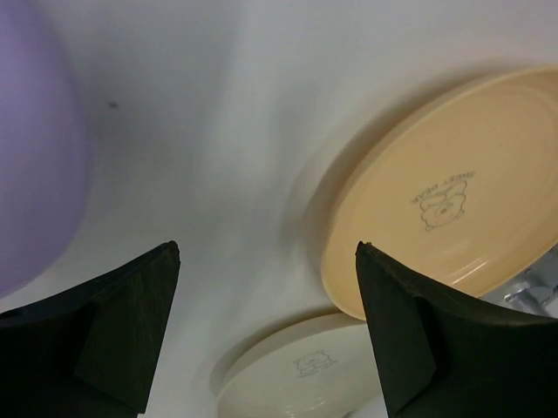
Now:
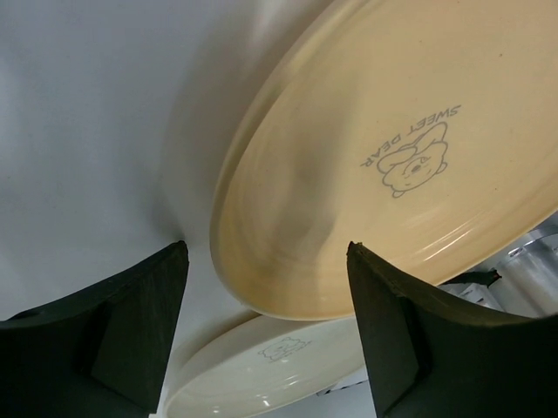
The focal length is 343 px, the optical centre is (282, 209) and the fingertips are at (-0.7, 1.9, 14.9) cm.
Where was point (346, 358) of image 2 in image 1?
[368, 382]
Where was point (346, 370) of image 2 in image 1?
[368, 394]
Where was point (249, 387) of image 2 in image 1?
[282, 402]
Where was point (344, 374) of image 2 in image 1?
[367, 399]
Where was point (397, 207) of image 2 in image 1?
[427, 239]
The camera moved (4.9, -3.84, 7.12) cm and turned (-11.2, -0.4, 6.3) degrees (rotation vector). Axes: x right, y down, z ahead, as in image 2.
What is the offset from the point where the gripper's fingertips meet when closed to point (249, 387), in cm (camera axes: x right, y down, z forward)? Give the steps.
Same point in image 1: (282, 402)
Lens distortion: small
Corrected for the turn = (282, 402) rotated by (11.2, 0.4, -6.3) degrees = (300, 321)
Disparity in y = 321 - 387 = -66 px
Pixels from centre = 321 - 209 = 112 px
Depth = (focal length * move down - pixels from centre * move ahead) / disparity = (343 * (-3.84) - 112 * 7.12) / (-66) = (-1317.12 - 797.44) / (-66) = -2114.56 / (-66) = 32.0 cm
Right of the camera ≈ -3.1 cm
Down from the camera ≈ 16.8 cm
From the fingertips = (right, down, depth) - fingertips = (-3.1, 16.8, 32.0) - (-0.7, 1.9, 14.9) = (-2.4, 14.9, 17.1) cm
Between the fingers? no
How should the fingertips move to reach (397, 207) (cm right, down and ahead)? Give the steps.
Same point in image 1: (427, 239)
Lens distortion: small
Corrected for the turn = (427, 239) rotated by (11.2, 0.4, -6.3) degrees = (430, 155)
Disparity in y = 155 - 207 = -52 px
Pixels from centre = 155 - 209 = -54 px
Depth = (focal length * move down - pixels from centre * move ahead) / disparity = (343 * (-3.84) - (-54) * 7.12) / (-52) = (-1317.12 - (-384.48)) / (-52) = -932.64 / (-52) = 17.9 cm
Right of the camera = (x - centre x) * depth / focal length = (397 - 282) * 17.9 / 343 = 6.0 cm
Down from the camera = (y - centre y) * depth / focal length = (207 - 209) * 17.9 / 343 = -0.1 cm
From the fingertips = (right, down, depth) - fingertips = (6.0, -0.1, 17.9) - (-0.7, 1.9, 14.9) = (6.7, -2.0, 3.0) cm
Between the fingers? no
